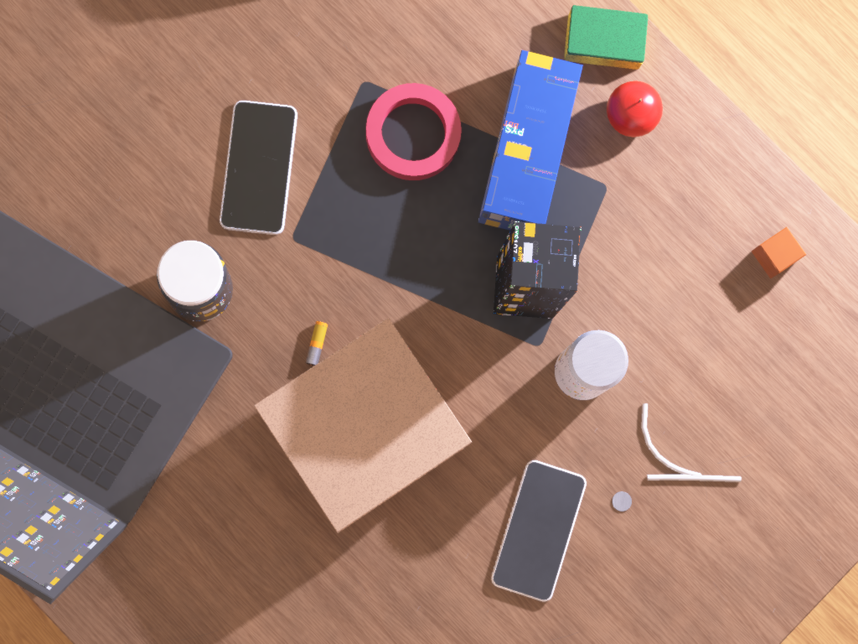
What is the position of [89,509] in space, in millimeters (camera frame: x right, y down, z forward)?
(-378, 208, 1740)

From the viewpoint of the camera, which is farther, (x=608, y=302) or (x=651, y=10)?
(x=651, y=10)

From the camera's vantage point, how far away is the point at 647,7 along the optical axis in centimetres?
279.7

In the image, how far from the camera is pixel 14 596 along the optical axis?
2.595 meters

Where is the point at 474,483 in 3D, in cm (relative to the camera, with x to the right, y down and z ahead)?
(5.2, 18.5, 179.7)

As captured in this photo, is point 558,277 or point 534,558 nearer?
point 558,277

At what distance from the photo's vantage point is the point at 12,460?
1.746 metres

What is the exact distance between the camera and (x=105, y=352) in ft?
5.857

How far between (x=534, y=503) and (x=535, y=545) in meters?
0.047

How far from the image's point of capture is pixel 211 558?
5.808ft

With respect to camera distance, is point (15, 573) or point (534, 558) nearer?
point (15, 573)

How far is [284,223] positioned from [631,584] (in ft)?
1.895

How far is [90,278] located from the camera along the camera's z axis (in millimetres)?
1796

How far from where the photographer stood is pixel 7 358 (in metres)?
1.778

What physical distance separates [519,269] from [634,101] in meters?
0.304

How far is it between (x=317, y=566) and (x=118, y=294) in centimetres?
38.5

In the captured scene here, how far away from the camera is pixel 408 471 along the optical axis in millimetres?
1705
